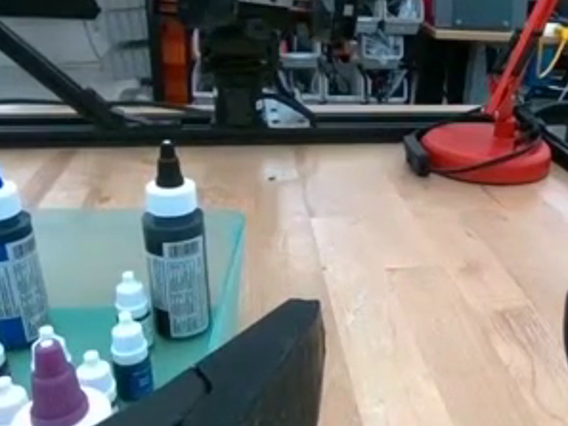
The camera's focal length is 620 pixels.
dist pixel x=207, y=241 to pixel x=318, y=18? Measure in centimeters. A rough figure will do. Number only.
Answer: 24
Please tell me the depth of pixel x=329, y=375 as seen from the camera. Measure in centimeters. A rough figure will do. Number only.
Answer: 35
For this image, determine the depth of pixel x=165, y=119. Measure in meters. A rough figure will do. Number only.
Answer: 0.74
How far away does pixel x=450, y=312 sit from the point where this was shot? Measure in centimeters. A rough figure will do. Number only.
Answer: 40
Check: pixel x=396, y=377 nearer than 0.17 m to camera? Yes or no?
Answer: no
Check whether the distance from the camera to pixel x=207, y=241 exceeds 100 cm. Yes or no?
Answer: no
